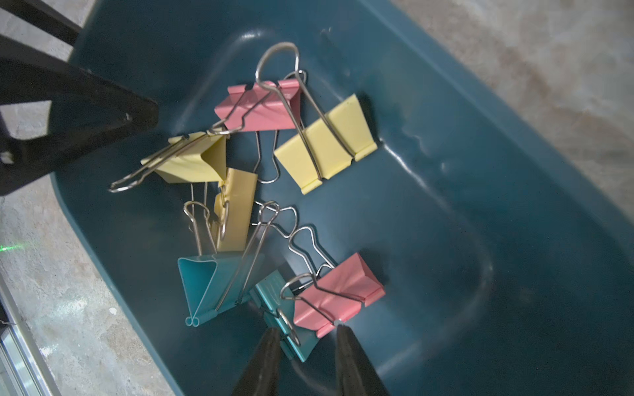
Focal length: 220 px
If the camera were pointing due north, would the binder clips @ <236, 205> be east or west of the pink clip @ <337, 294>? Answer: west
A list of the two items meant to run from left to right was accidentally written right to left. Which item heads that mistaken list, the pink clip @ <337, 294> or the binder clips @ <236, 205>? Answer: the pink clip
